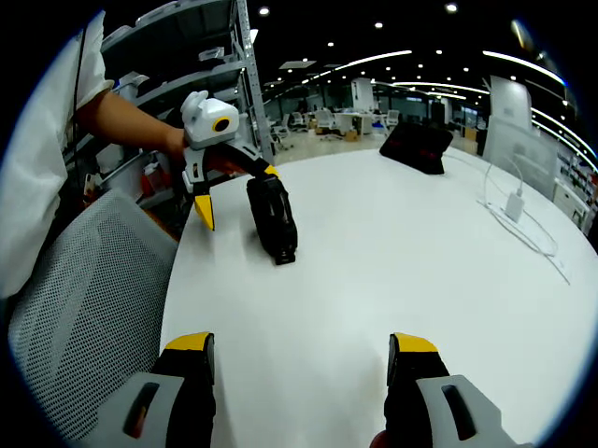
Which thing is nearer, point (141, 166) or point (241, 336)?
point (241, 336)

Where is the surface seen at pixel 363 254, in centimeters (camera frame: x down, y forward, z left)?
(2.0, 22.2, -7.1)

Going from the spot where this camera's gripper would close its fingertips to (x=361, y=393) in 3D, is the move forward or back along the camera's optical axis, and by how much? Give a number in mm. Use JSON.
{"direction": "back", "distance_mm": 19}

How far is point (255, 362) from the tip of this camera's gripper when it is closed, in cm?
6.0

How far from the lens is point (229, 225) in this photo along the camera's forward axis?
12.12 inches

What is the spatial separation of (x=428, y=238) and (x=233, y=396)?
0.28 metres

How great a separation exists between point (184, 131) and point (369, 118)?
437.7 centimetres

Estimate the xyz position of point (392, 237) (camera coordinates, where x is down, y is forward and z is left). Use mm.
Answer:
(1, 238, -118)

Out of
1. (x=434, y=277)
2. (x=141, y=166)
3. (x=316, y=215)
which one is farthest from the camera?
(x=141, y=166)

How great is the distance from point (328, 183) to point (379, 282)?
0.841 feet

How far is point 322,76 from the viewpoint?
160.73 inches

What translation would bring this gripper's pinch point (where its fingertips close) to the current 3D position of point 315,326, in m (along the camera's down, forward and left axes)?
(0.016, 0.034, -0.008)

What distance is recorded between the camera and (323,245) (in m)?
0.24

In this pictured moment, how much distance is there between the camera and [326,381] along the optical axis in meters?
0.12

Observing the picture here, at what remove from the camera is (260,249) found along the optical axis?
25.0cm

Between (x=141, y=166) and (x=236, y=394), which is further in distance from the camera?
(x=141, y=166)

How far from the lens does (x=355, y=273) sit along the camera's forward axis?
0.20 meters

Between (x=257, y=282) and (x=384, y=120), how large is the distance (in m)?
5.18

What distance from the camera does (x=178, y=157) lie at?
256 mm

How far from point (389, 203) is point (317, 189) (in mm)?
140

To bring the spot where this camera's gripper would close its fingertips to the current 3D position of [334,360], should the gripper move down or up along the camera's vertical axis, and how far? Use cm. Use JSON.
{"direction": "down", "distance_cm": 3.6}

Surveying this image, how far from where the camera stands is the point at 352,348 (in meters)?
0.14

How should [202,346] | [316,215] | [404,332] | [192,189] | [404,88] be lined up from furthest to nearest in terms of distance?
[404,88] → [316,215] → [192,189] → [404,332] → [202,346]

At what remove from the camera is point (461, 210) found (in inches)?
10.57

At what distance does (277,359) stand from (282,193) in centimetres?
17.0

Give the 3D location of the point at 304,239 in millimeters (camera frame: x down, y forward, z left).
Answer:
(3, 256, -3)
